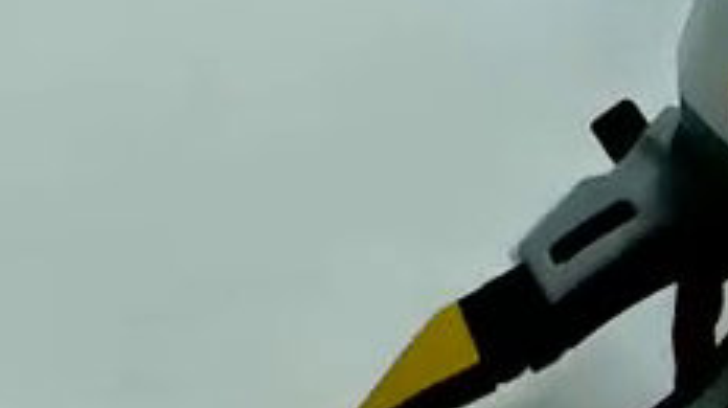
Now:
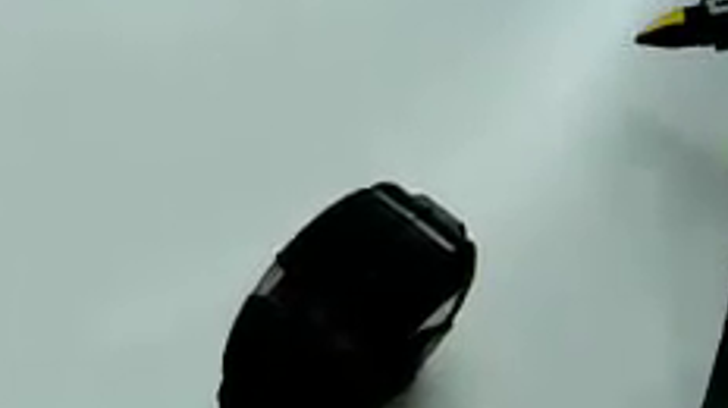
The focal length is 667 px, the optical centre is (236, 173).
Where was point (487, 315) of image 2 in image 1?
out of view
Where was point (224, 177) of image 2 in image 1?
[166, 302]
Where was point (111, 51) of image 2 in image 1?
[99, 91]
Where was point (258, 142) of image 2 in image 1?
[235, 257]
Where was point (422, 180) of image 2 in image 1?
hidden
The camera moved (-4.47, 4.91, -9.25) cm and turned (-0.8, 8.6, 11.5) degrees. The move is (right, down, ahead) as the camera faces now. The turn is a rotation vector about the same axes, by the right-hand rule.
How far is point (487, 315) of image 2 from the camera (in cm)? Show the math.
Match in image 1: out of view, so can't triangulate
Estimated depth ≈ 28.2 cm
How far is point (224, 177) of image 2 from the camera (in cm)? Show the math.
Match in image 1: (166, 302)
Lens distortion: small
Corrected for the turn = (166, 302) rotated by (0.8, -8.6, -11.5) degrees = (91, 317)
Parallax in y = 317 − 177 = 140 px
Pixels from centre = 317 − 173 = 144 px
Depth = (focal length × move down − pixels from centre × move ahead) ÷ parallax = (667 × 4.91 − 144 × (-9.25)) ÷ 140 = (3274.97 − (-1332)) ÷ 140 = 4606.97 ÷ 140 = 32.9 cm
